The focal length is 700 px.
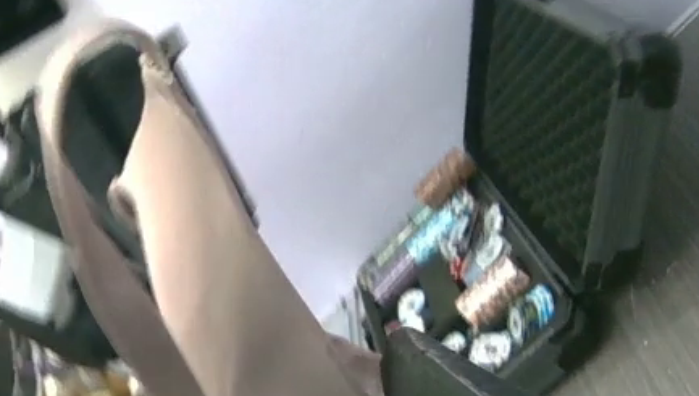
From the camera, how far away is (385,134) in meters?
0.92

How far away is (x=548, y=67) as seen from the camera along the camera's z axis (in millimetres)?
660

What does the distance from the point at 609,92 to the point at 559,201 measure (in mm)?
144

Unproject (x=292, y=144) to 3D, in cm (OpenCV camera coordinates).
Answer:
(-7.7, -6.8, 91.9)

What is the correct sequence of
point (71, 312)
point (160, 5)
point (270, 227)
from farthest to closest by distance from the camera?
point (270, 227)
point (160, 5)
point (71, 312)

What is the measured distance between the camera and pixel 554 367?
0.64m

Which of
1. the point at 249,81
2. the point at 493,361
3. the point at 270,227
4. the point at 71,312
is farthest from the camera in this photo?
the point at 270,227

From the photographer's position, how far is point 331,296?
3.521 ft

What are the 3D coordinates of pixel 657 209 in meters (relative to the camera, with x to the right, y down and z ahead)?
(0.263, 0.012, 0.673)

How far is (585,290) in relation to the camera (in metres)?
0.61

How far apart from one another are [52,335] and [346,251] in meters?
0.52

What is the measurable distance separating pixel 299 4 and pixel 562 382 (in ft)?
1.58

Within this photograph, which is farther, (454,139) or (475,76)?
(454,139)

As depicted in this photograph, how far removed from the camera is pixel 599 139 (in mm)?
567

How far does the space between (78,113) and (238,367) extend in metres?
0.14

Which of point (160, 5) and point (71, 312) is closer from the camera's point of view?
point (71, 312)

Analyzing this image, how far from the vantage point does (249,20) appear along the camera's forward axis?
32.31 inches

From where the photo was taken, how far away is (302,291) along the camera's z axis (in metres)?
1.06

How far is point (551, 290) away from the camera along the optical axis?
0.65 m

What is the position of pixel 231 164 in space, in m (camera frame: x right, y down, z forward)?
(-0.151, -0.042, 0.877)

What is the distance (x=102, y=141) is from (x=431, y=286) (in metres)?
0.58

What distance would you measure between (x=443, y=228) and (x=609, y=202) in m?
0.27

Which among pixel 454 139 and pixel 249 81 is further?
pixel 454 139
